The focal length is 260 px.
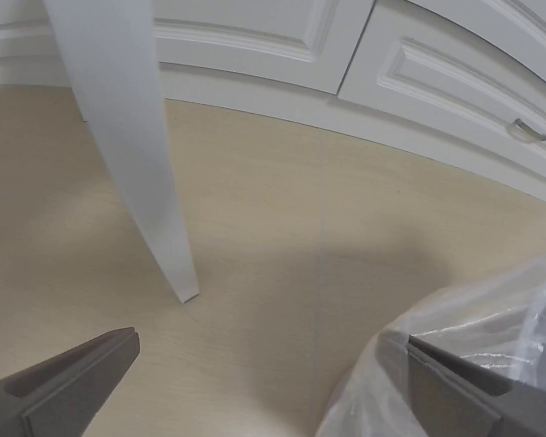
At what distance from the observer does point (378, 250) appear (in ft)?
1.256

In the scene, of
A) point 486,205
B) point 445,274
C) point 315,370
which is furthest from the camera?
point 486,205

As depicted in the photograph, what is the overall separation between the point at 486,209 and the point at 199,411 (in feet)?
2.070

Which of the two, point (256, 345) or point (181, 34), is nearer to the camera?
point (256, 345)

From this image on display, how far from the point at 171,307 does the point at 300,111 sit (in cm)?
38.1

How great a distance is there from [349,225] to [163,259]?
29.4 cm

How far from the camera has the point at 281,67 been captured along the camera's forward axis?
1.219ft

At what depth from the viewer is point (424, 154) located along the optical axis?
0.508 metres

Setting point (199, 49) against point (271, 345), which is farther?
point (199, 49)

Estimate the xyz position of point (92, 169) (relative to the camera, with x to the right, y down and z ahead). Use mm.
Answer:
(-277, -73, 347)

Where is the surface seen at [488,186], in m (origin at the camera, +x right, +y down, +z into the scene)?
(0.512, -0.069, 0.524)

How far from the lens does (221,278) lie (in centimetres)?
31.7

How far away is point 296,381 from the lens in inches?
10.88

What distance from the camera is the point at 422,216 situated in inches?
17.02

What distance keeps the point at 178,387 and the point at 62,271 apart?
0.201 metres

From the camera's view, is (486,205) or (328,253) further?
(486,205)

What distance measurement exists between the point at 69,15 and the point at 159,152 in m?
0.057

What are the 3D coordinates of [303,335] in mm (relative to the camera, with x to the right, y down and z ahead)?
(38, 141, 304)

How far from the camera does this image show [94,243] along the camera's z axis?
298 mm

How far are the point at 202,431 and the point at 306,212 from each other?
12.20 inches

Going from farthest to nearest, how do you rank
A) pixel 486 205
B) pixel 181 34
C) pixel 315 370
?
pixel 486 205 → pixel 181 34 → pixel 315 370

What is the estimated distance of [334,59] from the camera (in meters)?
0.350

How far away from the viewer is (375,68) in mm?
354
